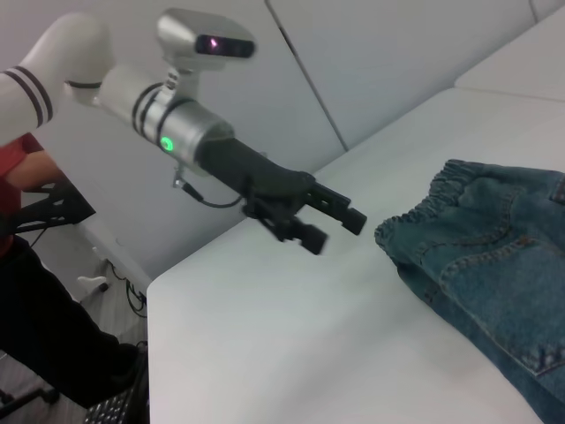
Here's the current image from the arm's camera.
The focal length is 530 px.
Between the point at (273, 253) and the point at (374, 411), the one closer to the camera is the point at (374, 411).
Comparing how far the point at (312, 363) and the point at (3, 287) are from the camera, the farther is the point at (3, 287).
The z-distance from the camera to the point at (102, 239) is 64.6 in.
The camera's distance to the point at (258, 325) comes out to 23.0 in.
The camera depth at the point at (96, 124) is 29.9 in.
